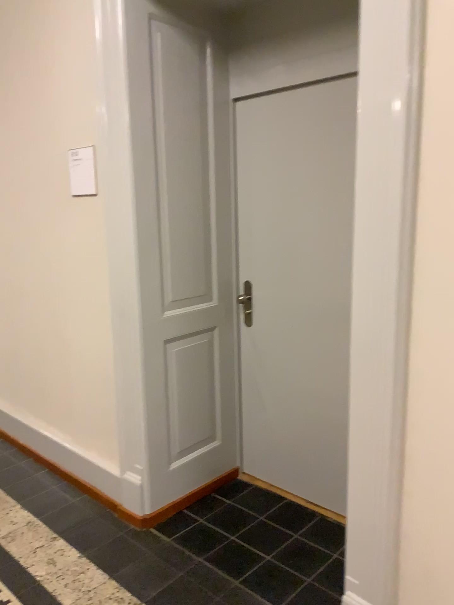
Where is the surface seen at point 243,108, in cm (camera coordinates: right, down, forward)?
(9, -91, 243)

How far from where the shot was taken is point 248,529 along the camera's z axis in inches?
89.9

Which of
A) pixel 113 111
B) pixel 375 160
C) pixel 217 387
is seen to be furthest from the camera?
pixel 217 387

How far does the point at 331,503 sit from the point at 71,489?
4.41ft

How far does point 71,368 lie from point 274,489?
1.24 metres

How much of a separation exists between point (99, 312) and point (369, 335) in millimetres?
1422

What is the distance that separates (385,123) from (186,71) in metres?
1.28

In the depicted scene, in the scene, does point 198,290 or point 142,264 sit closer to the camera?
point 142,264

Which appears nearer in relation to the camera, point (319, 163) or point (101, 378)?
point (319, 163)

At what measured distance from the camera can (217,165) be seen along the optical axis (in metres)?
2.46

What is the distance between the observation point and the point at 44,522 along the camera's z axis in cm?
236

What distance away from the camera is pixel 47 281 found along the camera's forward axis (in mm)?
2725

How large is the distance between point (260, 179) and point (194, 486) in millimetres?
1587

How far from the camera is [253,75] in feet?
7.71

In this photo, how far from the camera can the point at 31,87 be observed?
2.58 meters

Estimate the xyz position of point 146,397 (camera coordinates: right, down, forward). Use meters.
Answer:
(-0.36, 0.46, 2.29)

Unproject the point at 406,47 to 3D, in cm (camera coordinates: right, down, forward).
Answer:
(44, -61, 123)

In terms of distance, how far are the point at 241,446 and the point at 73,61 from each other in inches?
83.3

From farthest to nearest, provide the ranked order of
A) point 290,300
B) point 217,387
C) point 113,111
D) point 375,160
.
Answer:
point 217,387 > point 290,300 > point 113,111 > point 375,160

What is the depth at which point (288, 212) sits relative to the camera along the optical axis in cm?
236

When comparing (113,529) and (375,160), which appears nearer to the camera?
(375,160)

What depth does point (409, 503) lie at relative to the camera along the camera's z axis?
1408 millimetres

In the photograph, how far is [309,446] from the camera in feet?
8.09
